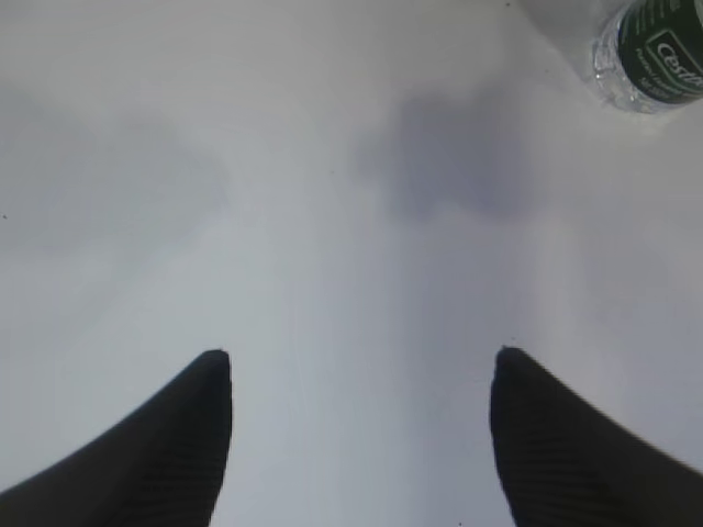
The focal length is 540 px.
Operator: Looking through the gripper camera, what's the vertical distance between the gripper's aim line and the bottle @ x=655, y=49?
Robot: Looks like 6.7 cm up.
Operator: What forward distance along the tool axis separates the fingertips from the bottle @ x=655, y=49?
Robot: 15.7 cm in the pointing direction.
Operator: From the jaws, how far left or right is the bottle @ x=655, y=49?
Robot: My estimate is 13.2 cm to the right.
